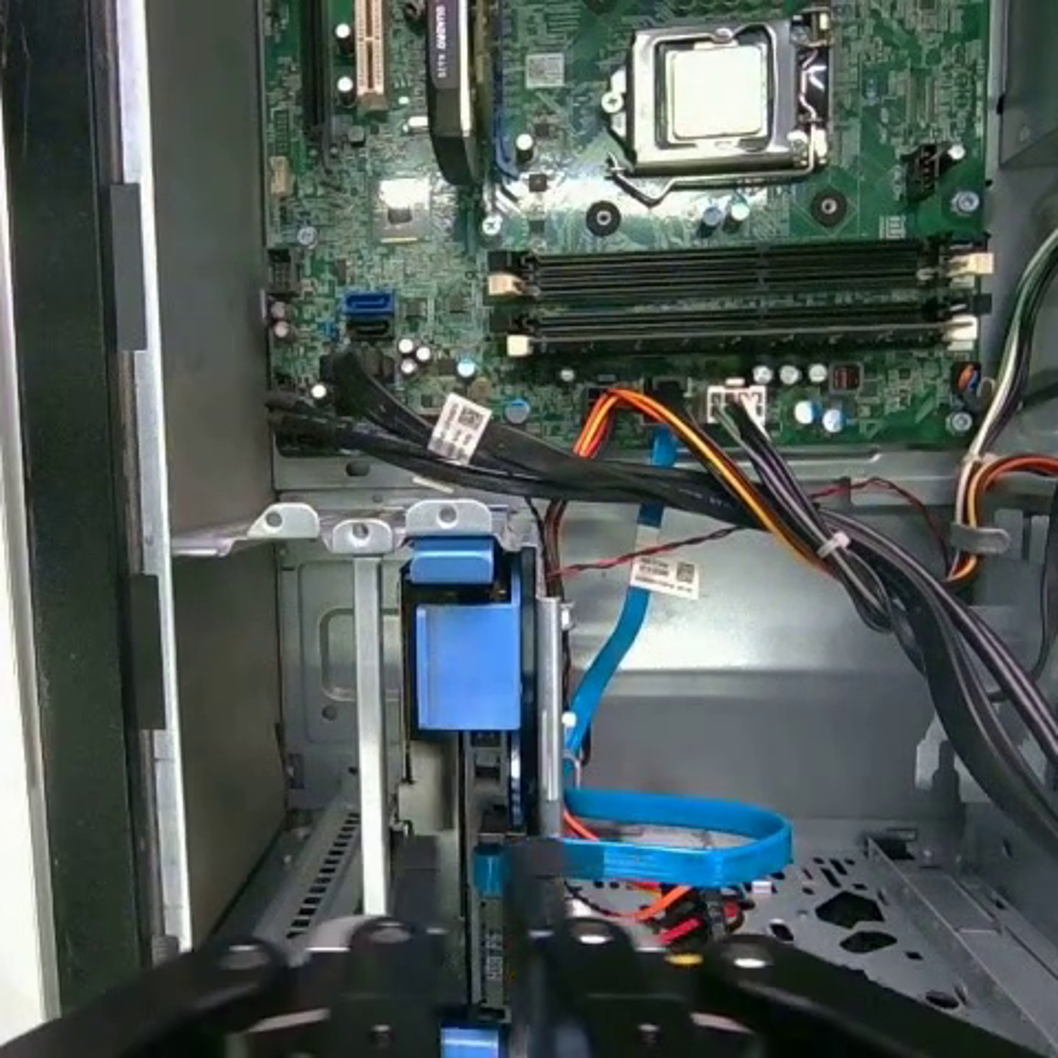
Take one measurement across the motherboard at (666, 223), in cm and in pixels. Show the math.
Real span ≈ 24.6 cm
Edge pixels: (267, 223), (981, 223)
Apparent span = 981 − 267 = 714 px
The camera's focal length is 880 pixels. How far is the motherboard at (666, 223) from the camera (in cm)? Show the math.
Distance from the camera = focal length × real span ÷ apparent span = 880 × 24.6 ÷ 714 = 30.3 cm
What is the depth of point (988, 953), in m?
0.250
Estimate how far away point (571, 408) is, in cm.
30.8
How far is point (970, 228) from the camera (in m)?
0.289
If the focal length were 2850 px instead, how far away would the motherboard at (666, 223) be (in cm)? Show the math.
Distance from the camera = focal length × real span ÷ apparent span = 2850 × 24.6 ÷ 714 = 98.2 cm
